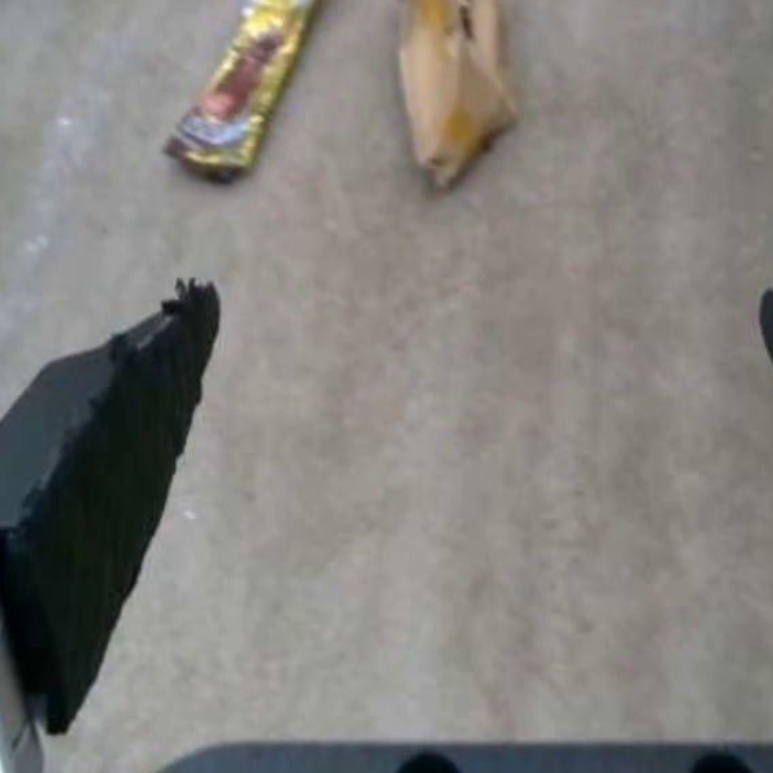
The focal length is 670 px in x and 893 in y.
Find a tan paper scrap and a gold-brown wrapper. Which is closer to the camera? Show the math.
Tan paper scrap: at (450, 52), depth ≈ 48.2 cm
Gold-brown wrapper: at (253, 66), depth ≈ 59.1 cm
Compare the depths: 48.2 < 59.1
Closer: tan paper scrap
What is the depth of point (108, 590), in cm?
8.2
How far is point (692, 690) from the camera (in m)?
0.334
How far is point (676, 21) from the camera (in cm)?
55.9
